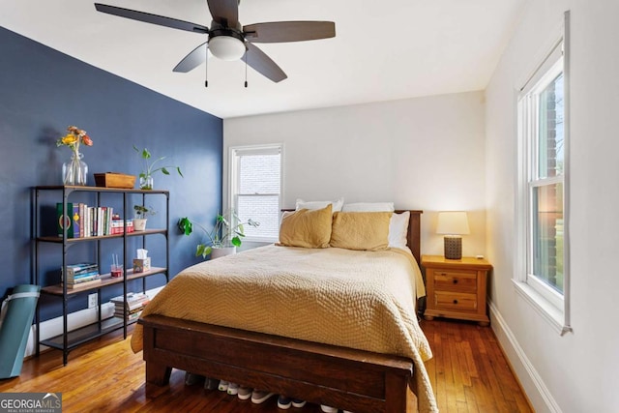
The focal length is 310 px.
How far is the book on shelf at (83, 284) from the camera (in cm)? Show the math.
Endpoints: (66, 286), (101, 279)
Actual size ≈ 28.8 cm
Size in pixels = √((101 − 66)² + (286 − 279)²) = 36 px
Distance from the camera = focal length × actual size ÷ size in pixels = 310 × 28.8 ÷ 36 = 248.0 cm
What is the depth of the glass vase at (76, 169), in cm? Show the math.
Endpoints: (73, 153), (73, 185)
Actual size ≈ 25.5 cm
Size in pixels = 185 − 153 = 32 px
Distance from the camera = focal length × actual size ÷ size in pixels = 310 × 25.5 ÷ 32 = 247.0 cm
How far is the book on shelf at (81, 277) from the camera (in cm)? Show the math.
Endpoints: (66, 280), (100, 276)
Actual size ≈ 27.3 cm
Size in pixels = √((100 − 66)² + (280 − 276)²) = 34 px
Distance from the camera = focal length × actual size ÷ size in pixels = 310 × 27.3 ÷ 34 = 248.9 cm
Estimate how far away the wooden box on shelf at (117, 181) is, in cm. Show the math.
Endpoints: (94, 179), (135, 181)
Actual size ≈ 36.2 cm
Size in pixels = √((135 − 94)² + (181 − 179)²) = 41 px
Distance from the camera = focal length × actual size ÷ size in pixels = 310 × 36.2 ÷ 41 = 273.7 cm
